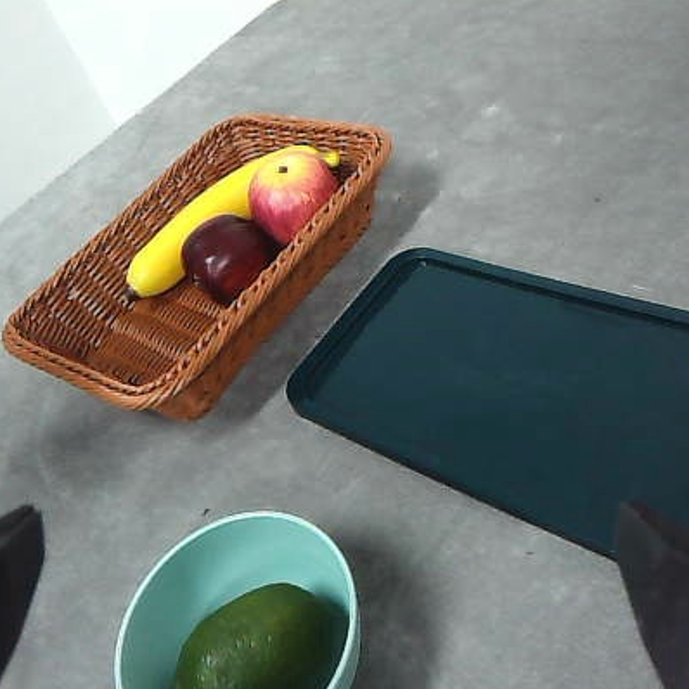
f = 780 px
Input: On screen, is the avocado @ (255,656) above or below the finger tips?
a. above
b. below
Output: b
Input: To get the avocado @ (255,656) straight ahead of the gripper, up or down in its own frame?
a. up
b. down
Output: b
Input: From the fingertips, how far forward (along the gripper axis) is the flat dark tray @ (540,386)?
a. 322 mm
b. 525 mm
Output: a
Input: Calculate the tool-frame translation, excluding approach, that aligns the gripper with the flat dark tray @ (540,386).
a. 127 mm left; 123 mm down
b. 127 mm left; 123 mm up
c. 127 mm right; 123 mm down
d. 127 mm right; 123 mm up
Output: c
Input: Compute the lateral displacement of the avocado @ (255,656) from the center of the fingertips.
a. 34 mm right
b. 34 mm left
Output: b
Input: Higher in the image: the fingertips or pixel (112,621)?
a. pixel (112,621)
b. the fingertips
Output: b
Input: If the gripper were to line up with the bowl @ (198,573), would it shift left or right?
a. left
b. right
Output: a
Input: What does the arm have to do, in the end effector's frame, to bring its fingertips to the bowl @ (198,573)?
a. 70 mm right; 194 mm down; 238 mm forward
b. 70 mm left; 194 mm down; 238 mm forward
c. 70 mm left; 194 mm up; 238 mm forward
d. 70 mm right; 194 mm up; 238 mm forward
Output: b
